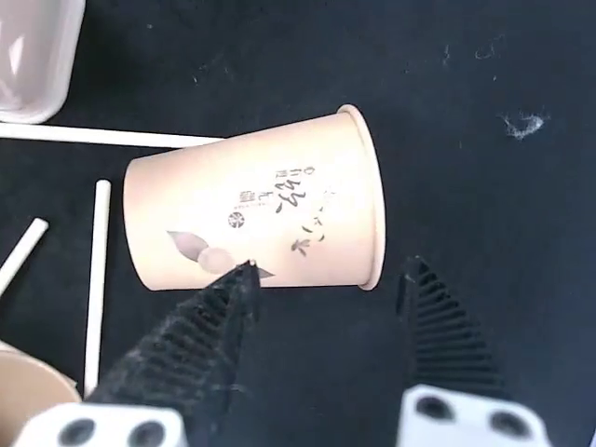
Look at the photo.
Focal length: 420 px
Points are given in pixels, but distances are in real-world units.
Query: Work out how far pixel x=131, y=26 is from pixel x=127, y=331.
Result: approximately 13.7 cm
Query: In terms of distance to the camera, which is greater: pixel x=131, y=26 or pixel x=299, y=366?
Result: pixel x=299, y=366
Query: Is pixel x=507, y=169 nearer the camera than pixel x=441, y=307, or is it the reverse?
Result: pixel x=441, y=307
